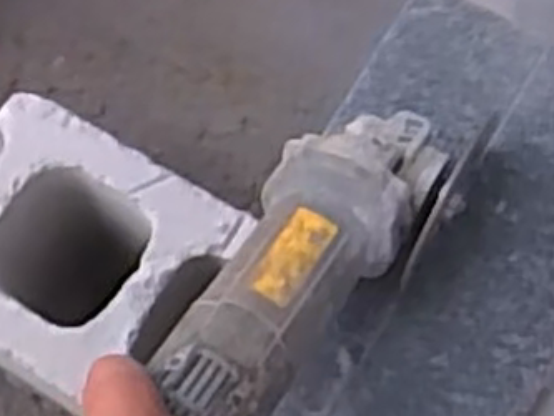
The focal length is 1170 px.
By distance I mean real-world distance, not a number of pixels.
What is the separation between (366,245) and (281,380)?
0.289 ft

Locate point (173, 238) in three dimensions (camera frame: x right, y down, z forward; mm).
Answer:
(-60, 18, 686)

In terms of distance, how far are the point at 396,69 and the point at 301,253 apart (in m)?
0.175

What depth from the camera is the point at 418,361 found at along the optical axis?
0.635 metres

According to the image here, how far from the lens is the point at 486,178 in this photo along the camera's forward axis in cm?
66.5

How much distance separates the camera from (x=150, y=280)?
2.214 feet

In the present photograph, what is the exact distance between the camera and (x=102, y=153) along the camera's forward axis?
2.317 ft

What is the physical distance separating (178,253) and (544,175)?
0.704ft

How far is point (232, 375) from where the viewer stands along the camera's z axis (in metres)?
0.521

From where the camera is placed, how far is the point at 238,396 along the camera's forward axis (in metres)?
0.519

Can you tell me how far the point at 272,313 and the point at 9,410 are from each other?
0.369m

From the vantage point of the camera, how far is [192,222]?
0.688m

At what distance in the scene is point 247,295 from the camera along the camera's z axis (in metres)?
0.546

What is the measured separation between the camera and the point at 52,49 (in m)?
0.945

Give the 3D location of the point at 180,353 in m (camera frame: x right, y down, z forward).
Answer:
(-0.043, 0.065, 0.528)

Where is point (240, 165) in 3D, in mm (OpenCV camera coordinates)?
(-28, -33, 902)
